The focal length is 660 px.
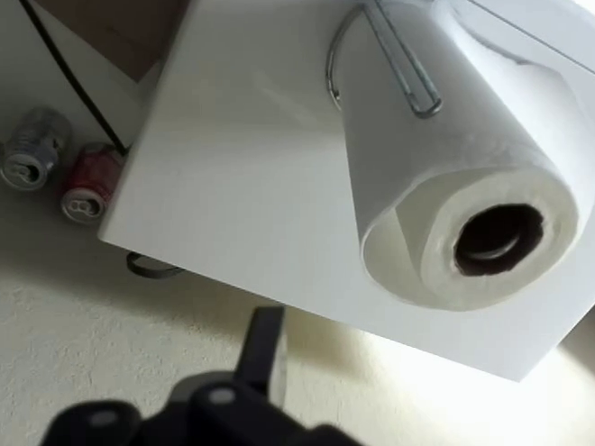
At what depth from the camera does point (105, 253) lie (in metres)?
0.819

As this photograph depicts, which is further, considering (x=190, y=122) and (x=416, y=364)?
(x=416, y=364)

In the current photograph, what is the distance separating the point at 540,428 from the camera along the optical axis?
36.53 inches

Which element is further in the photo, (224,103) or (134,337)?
(134,337)

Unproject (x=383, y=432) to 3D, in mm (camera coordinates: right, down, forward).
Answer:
(104, 252, 779)

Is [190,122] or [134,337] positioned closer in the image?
[190,122]

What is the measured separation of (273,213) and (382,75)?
0.257 m

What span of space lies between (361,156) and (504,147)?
100mm

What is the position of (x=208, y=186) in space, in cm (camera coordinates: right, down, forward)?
(-8.1, -3.4, 61.7)

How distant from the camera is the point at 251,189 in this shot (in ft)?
2.045

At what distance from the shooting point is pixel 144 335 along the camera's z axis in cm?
74.3

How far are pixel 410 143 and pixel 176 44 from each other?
0.278m

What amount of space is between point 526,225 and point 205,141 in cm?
34.1

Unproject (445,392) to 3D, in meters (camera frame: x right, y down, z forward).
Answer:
(0.205, 0.235, 0.894)

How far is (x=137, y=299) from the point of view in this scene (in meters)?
0.779

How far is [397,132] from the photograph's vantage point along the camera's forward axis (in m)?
0.351

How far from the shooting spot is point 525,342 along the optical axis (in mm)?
752

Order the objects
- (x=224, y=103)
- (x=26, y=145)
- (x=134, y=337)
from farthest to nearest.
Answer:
(x=26, y=145) > (x=134, y=337) > (x=224, y=103)

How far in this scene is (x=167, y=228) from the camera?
638 millimetres

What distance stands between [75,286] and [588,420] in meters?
0.784

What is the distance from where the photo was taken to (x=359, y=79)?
446mm

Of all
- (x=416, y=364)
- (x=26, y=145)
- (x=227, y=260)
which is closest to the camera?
(x=227, y=260)

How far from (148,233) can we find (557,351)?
0.800m
